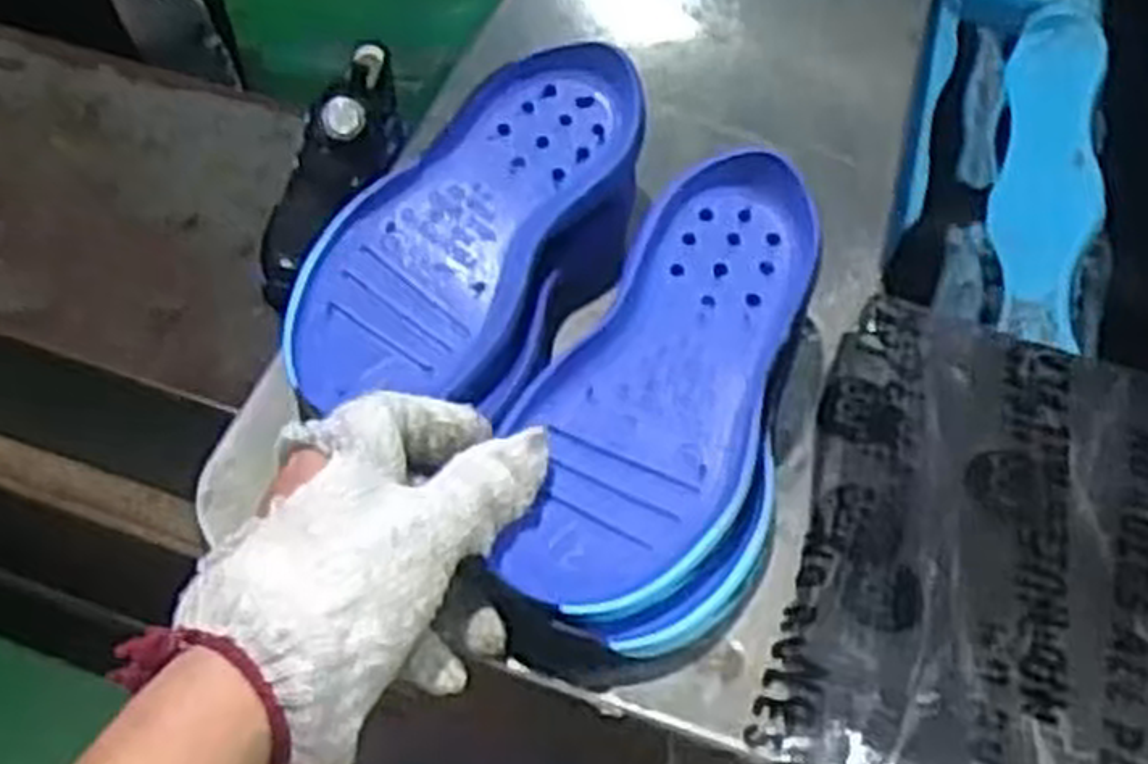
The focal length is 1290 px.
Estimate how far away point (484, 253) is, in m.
0.515
